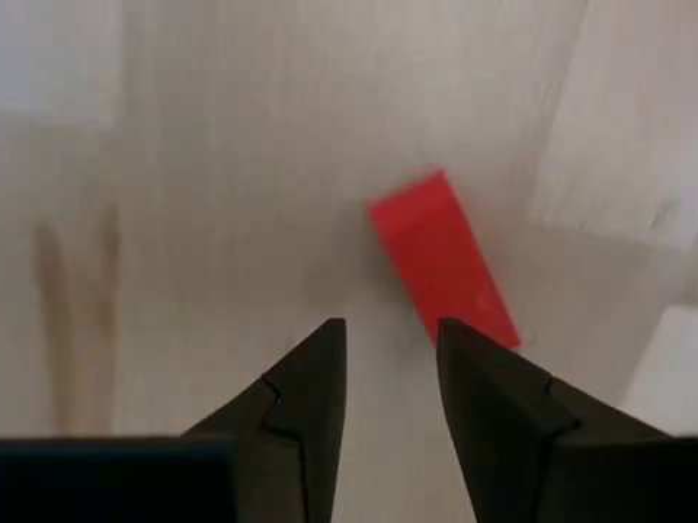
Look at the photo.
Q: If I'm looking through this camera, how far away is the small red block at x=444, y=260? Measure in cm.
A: 10.8cm
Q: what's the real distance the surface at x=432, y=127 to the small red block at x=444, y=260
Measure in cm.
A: 3.0cm
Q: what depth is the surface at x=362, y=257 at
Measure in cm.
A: 11.5cm
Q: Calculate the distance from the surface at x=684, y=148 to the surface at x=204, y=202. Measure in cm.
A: 11.3cm
